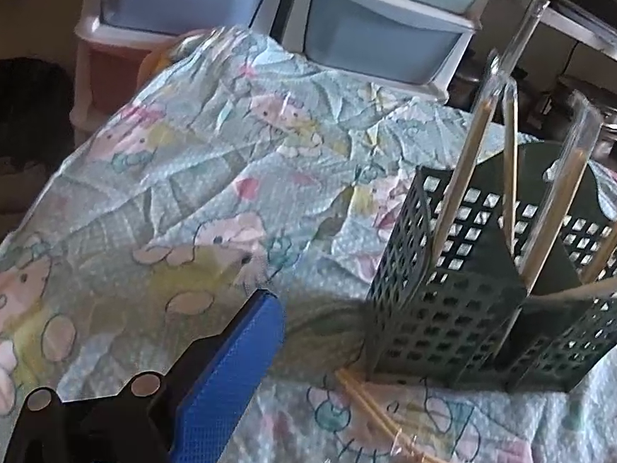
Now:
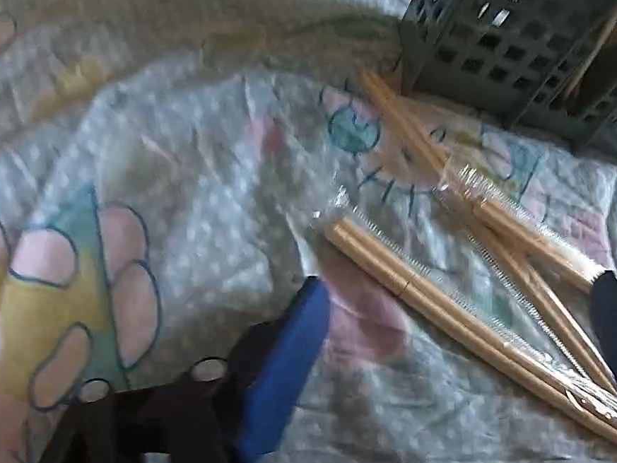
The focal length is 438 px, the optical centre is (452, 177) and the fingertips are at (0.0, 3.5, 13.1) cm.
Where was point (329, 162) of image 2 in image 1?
[318, 440]
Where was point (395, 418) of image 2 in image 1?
out of view
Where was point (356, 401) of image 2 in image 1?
out of view
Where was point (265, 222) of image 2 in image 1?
out of view
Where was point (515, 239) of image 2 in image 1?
out of view
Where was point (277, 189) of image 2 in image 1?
[287, 462]
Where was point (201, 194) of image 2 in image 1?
out of view
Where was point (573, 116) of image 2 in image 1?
[501, 371]
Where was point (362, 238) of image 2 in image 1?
out of view
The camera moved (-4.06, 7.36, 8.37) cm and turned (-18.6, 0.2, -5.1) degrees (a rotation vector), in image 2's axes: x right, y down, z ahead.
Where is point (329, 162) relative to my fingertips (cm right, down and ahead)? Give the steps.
In image 1: (318, 440)
Lens distortion: too large to triangulate
Depth ≈ 15.5 cm
Right of the camera ≈ -4.5 cm
Down from the camera ≈ -0.6 cm
Offset = (right, down, depth) − fingertips = (-4.5, -0.6, 15.5) − (0.0, 3.5, 13.1) = (-4.5, -4.1, 2.4) cm
Between the fingers? no
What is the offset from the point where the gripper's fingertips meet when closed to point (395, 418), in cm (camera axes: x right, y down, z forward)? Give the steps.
In image 1: out of view, so can't triangulate
Depth ≈ 11.4 cm
Right of the camera ≈ -1.7 cm
Down from the camera ≈ 7.1 cm
Offset = (right, down, depth) − fingertips = (-1.7, 7.1, 11.4) − (0.0, 3.5, 13.1) = (-1.7, 3.6, -1.7) cm
Between the fingers? no
